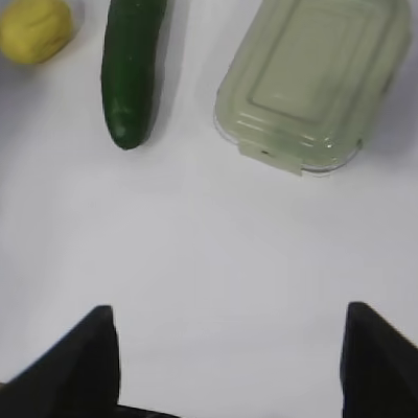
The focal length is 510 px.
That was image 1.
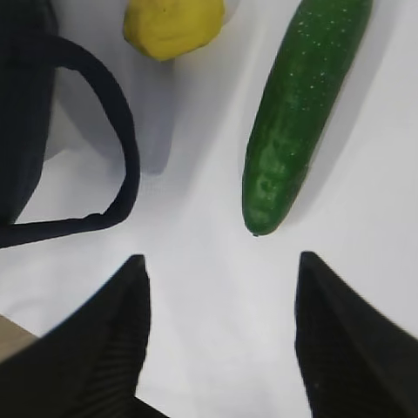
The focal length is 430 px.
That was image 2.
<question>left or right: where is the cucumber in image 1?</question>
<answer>left</answer>
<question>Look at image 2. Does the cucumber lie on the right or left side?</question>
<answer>right</answer>
